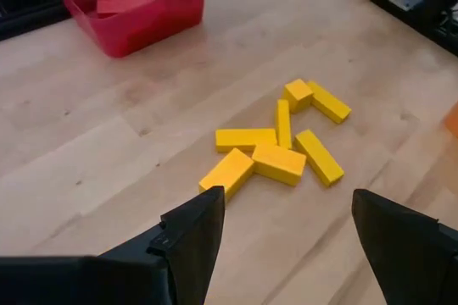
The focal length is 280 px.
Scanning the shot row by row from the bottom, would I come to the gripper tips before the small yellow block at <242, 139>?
yes
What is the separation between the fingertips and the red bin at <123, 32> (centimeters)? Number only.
37.8
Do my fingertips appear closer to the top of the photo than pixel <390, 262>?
yes
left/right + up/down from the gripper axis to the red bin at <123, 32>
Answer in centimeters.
20.1 left; 8.6 up
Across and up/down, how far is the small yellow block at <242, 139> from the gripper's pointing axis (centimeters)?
3.6 left; 4.1 down
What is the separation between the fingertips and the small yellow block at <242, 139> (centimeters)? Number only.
23.3
